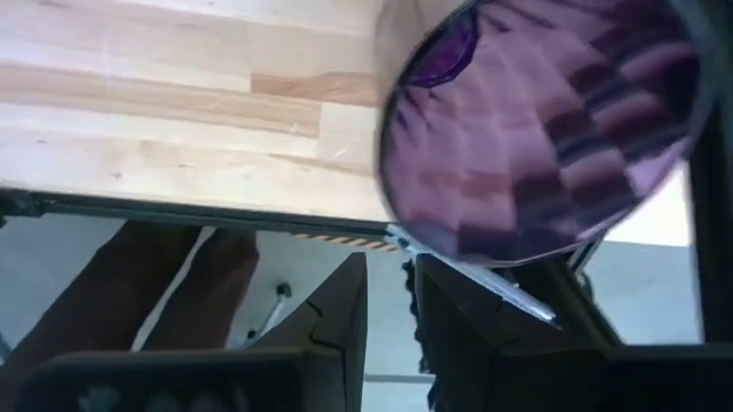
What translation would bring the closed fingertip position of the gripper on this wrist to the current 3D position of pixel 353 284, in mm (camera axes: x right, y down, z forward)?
(-13, -1, -27)

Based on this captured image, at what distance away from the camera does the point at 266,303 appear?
1.422m

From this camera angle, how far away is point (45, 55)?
228 mm

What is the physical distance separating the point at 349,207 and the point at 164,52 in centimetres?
16.7

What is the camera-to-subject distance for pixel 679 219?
0.327 metres

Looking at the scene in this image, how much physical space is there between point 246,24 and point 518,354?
0.233 metres

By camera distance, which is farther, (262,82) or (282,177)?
(282,177)

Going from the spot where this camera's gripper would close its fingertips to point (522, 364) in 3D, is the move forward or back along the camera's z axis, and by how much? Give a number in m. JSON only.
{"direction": "back", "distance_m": 0.055}

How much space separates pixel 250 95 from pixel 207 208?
106 mm

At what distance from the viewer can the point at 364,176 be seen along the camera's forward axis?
291 millimetres

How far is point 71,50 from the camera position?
22.8 centimetres

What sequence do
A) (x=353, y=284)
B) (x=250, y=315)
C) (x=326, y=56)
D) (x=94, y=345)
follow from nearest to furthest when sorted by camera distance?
(x=353, y=284) → (x=326, y=56) → (x=94, y=345) → (x=250, y=315)

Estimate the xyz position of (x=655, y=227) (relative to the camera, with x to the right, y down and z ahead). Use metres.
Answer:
(0.261, 0.019, 0.331)

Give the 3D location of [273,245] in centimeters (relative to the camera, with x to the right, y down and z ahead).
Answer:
(-30.7, 13.4, 125.5)

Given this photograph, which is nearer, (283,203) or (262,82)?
(262,82)

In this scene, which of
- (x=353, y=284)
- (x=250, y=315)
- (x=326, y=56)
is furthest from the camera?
(x=250, y=315)

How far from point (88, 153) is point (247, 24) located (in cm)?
15.5

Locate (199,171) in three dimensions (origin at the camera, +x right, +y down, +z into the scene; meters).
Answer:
(-0.124, -0.026, 0.281)

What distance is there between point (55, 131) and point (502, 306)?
0.313 meters

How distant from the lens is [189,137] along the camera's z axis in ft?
0.870

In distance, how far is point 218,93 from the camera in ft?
0.813

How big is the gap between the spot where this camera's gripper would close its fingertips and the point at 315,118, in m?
0.177

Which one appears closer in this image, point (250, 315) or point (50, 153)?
point (50, 153)

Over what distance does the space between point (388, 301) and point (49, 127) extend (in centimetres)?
131.6

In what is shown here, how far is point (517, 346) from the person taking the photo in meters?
0.060

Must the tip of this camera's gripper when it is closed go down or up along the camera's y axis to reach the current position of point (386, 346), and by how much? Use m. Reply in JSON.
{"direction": "down", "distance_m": 0.592}

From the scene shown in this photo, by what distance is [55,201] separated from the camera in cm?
28.9
